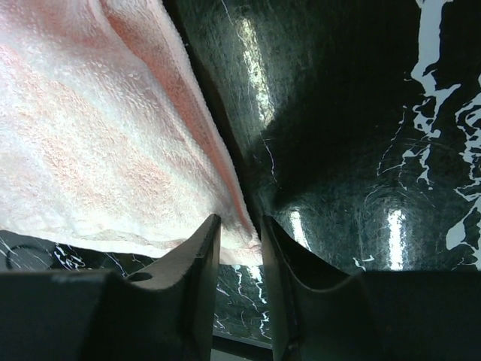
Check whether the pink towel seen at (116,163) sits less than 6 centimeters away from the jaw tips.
no
